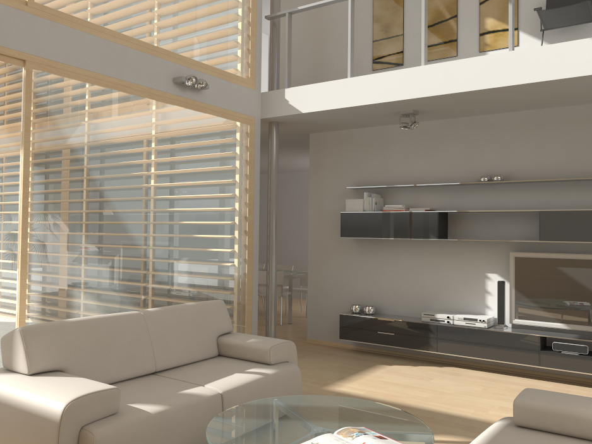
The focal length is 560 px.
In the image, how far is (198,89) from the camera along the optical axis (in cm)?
544

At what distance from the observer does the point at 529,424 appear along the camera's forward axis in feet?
9.41

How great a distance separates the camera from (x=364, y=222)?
21.3 feet

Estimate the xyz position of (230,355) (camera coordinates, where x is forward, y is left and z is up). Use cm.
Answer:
(437, 51, -104)

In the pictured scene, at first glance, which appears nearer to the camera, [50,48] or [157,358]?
[157,358]

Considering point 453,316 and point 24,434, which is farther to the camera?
point 453,316

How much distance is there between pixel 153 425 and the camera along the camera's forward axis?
305 centimetres

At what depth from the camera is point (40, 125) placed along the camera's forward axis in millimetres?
4172

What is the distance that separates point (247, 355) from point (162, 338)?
669mm

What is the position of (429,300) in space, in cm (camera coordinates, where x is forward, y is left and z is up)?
(633, -151, -88)

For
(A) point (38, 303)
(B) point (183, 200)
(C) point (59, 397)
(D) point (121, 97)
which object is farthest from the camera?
(B) point (183, 200)

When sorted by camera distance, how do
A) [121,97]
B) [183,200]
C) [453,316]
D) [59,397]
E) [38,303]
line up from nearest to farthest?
[59,397]
[38,303]
[121,97]
[183,200]
[453,316]

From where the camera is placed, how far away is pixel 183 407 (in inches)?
128

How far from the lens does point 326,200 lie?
712cm

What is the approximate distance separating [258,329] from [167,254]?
3.23 meters

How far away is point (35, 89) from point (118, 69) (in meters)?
0.80

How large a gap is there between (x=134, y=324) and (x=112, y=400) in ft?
2.94

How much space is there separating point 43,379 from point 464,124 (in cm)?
485

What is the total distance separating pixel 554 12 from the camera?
5.18 m

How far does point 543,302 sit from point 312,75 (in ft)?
12.8

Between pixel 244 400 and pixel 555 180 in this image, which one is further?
pixel 555 180

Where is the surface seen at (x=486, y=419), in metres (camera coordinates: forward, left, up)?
(4.33, -1.46, -1.51)

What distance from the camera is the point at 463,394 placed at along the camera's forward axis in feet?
16.4
